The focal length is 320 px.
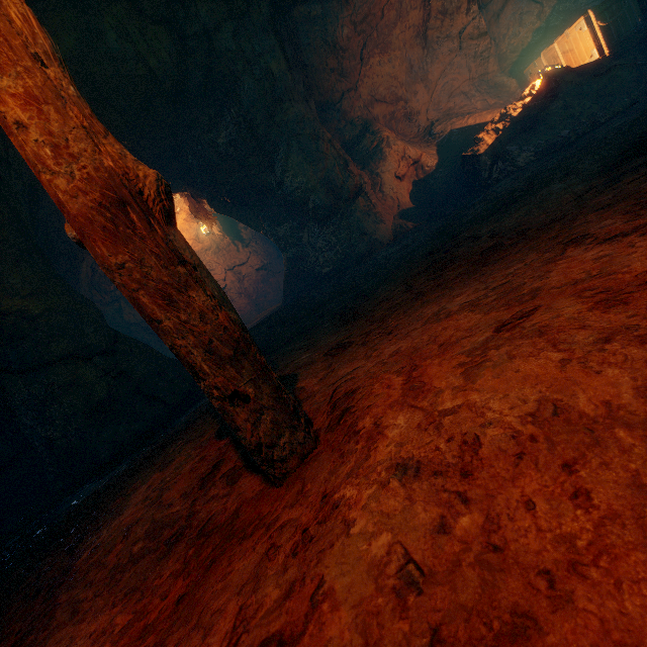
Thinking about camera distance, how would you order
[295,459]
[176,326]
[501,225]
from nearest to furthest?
[176,326] → [295,459] → [501,225]

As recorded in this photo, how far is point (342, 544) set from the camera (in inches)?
31.9

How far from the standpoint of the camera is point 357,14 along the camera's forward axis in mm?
6965

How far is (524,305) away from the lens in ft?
4.65

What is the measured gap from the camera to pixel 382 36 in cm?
786

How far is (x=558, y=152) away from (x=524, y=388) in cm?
622

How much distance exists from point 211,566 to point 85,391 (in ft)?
13.2

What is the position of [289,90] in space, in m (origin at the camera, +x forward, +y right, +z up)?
(6.59, -0.69, 4.74)

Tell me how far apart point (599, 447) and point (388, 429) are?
57 cm

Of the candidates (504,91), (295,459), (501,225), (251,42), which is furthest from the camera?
(504,91)

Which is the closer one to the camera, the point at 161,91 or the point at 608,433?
the point at 608,433

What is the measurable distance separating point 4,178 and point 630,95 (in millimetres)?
9901

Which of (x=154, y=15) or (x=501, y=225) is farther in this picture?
(x=154, y=15)

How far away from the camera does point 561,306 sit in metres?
1.19

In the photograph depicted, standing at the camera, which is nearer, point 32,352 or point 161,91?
point 32,352

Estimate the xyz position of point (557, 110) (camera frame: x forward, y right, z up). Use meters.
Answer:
(5.93, 4.29, 3.90)

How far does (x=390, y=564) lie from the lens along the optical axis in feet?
2.26

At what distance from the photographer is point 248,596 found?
0.85m

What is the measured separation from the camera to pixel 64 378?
409 centimetres

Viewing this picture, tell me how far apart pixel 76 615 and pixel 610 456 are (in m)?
2.06

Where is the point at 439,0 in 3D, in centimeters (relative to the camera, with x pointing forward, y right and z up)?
(803, 287, 802)

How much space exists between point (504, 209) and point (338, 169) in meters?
4.73

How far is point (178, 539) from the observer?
59.1 inches
